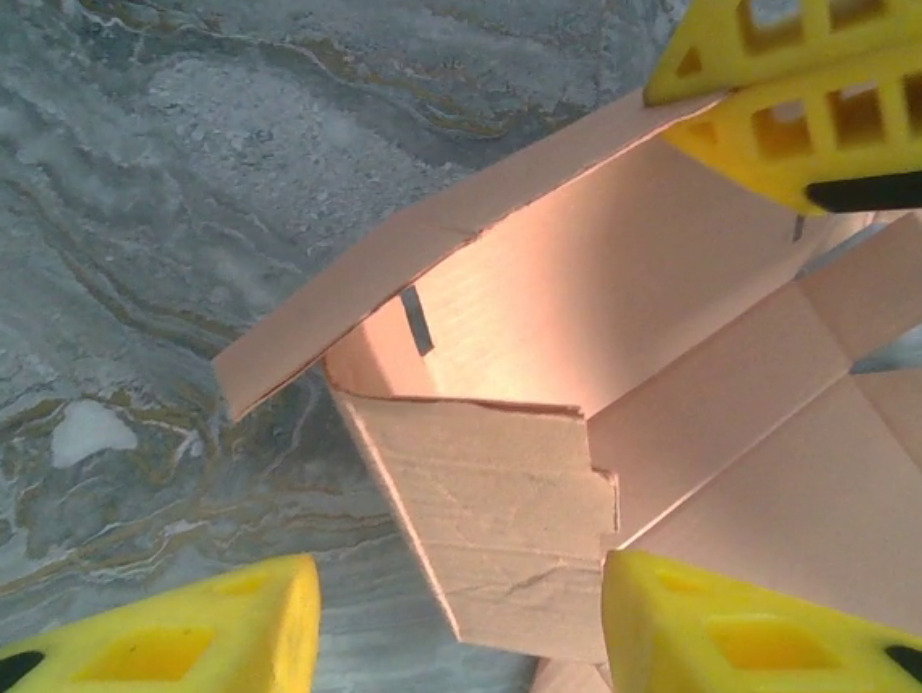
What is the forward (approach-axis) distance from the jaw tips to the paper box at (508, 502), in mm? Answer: approx. 13 millimeters
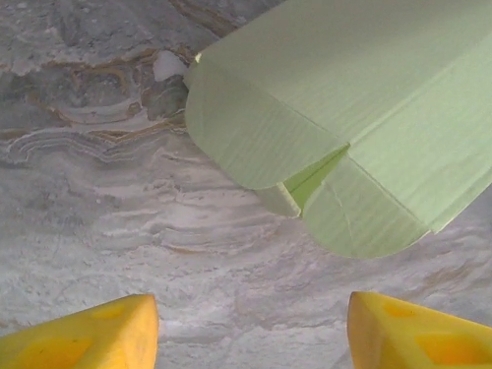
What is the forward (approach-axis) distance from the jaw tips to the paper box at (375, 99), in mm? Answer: approx. 70 millimeters
